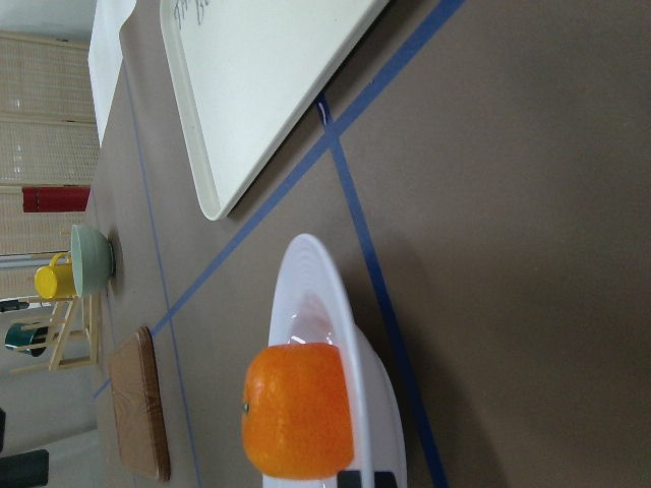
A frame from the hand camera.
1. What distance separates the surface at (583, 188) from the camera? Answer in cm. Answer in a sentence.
Looking through the camera, the surface at (583, 188) is about 16.1 centimetres away.
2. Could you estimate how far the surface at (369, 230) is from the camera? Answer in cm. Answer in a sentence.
Along the camera's viewing axis, the surface at (369, 230) is 25.6 centimetres out.
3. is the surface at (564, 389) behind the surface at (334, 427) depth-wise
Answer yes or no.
No.
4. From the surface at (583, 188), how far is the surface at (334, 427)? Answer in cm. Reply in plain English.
Straight-line distance, the surface at (583, 188) to the surface at (334, 427): 13.6 centimetres.
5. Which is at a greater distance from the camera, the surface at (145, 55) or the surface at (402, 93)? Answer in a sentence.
In this photo, of the surface at (145, 55) and the surface at (402, 93), the more distant one is the surface at (145, 55).
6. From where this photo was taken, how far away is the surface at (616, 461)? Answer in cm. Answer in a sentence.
From the viewpoint of this photo, the surface at (616, 461) is 15.8 centimetres away.
